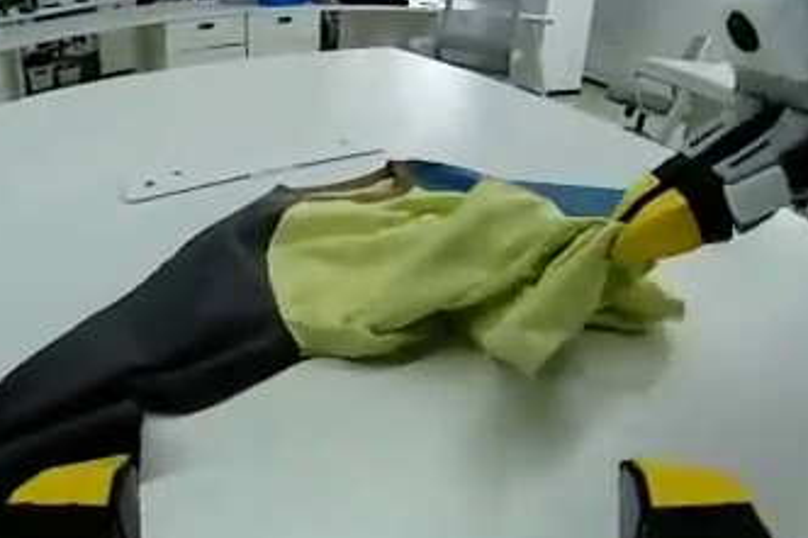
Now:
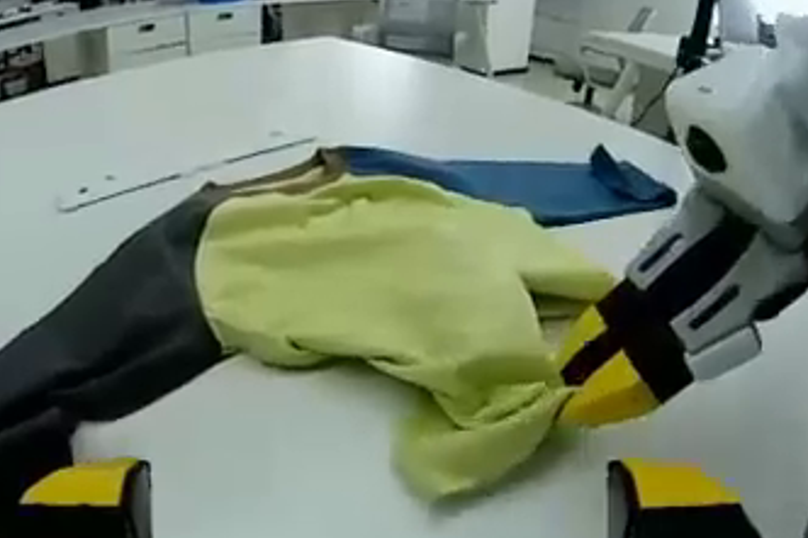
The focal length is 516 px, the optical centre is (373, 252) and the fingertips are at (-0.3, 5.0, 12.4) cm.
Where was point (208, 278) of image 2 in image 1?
[282, 280]
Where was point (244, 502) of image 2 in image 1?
[315, 498]
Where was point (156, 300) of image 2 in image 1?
[231, 299]
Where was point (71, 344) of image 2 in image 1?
[142, 337]
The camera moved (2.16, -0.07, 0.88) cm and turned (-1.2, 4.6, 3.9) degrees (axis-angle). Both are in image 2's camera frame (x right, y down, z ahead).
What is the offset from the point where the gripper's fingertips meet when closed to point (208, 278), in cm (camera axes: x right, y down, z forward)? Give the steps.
Match in image 1: (282, 280)
Lens distortion: too large to triangulate
Depth by eye ~ 33.6 cm
Right of the camera ~ -11.2 cm
Down from the camera ~ 1.8 cm
Offset = (right, down, depth) - fingertips = (-11.2, 1.8, 33.6) - (-0.3, 5.0, 12.4) = (-10.9, -3.2, 21.2) cm
Would the fingertips close on that exact spot? no
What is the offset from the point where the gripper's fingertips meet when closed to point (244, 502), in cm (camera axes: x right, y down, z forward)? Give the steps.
Match in image 1: (315, 498)
Lens distortion: too large to triangulate
Depth by eye ~ 20.5 cm
Right of the camera ~ -5.8 cm
Down from the camera ~ 11.2 cm
Offset = (right, down, depth) - fingertips = (-5.8, 11.2, 20.5) - (-0.3, 5.0, 12.4) = (-5.5, 6.2, 8.1) cm
Would the fingertips close on that exact spot? no
